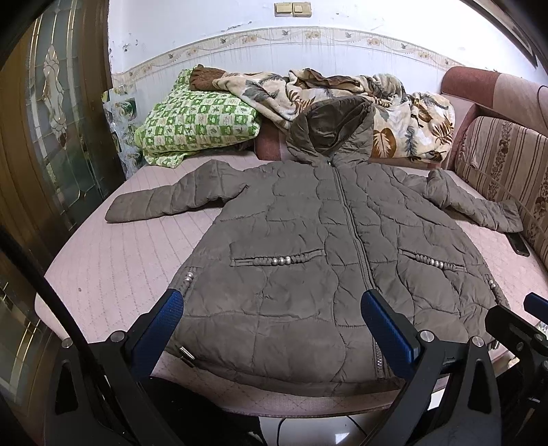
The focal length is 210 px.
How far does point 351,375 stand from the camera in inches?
5.84

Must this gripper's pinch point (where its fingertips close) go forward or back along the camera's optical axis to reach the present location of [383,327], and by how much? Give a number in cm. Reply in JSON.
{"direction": "back", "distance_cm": 5.2}

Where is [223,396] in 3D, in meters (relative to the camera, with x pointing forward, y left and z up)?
(0.168, 0.052, -0.176)

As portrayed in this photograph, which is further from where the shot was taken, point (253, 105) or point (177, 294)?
point (253, 105)

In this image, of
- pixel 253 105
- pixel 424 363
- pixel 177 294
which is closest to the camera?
pixel 424 363

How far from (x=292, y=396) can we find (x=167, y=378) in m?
0.14

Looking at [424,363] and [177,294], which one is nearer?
[424,363]

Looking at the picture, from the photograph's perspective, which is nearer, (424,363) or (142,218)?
(424,363)

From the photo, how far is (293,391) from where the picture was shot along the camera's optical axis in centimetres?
16.5

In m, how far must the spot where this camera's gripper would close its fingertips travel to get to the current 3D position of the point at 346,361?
0.11

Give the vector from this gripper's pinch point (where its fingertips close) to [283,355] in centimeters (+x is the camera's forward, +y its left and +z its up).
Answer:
(3.6, -0.9, -7.8)

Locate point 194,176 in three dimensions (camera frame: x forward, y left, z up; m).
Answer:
(0.437, 0.176, 0.119)

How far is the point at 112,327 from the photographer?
0.22m

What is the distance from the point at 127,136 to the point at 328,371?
122.1 cm

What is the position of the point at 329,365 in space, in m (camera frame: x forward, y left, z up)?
(0.155, -0.050, -0.120)

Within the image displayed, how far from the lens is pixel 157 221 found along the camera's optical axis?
0.37 metres

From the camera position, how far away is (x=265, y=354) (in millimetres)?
168

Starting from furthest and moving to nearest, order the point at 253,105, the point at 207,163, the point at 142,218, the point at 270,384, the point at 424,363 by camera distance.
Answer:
the point at 253,105
the point at 207,163
the point at 142,218
the point at 270,384
the point at 424,363

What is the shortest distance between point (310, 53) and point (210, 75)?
1.590ft

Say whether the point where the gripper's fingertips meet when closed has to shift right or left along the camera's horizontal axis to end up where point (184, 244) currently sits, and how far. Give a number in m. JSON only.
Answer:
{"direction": "left", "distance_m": 0.152}

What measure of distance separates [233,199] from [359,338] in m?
0.31

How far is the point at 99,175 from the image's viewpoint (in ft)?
2.84

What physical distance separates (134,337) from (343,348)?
6.75 inches

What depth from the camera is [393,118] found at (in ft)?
2.03

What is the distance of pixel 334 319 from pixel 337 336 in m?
0.02

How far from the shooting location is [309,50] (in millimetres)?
683

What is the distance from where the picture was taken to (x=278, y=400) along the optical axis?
167mm
